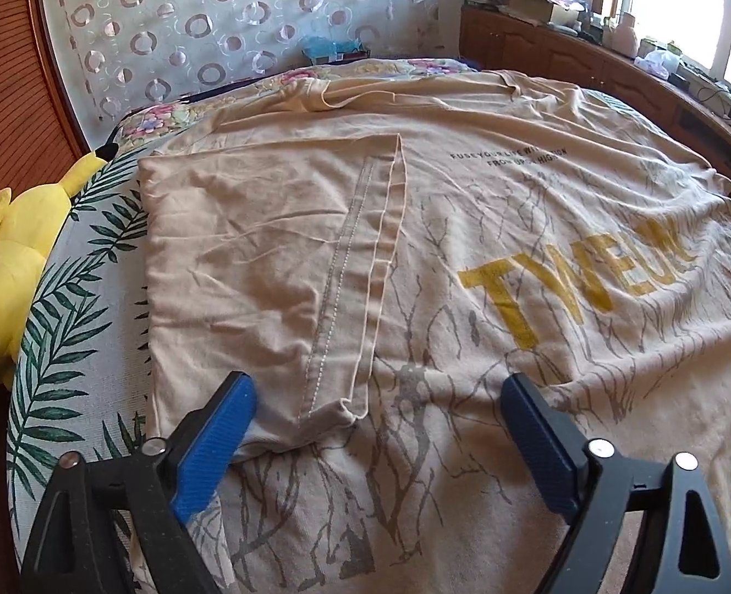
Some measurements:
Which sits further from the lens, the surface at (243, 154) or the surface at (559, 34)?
The surface at (559, 34).
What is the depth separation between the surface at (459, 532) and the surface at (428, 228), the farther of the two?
7.9 cm.
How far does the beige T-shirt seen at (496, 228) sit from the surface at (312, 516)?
15.2 cm.
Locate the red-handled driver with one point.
Red-handled driver not visible.
